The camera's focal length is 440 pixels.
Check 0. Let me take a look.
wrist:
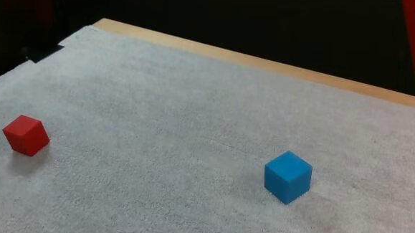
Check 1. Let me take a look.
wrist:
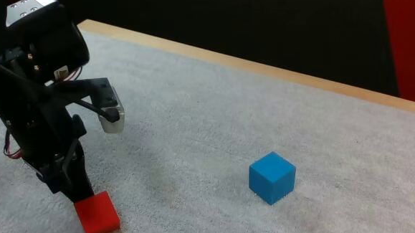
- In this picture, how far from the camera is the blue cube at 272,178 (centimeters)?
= 51.3
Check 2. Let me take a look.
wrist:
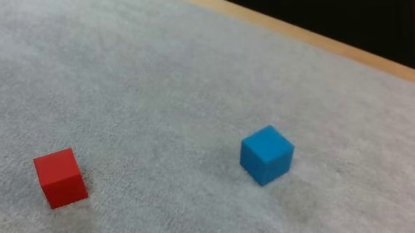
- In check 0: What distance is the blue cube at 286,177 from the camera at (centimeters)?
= 51.1
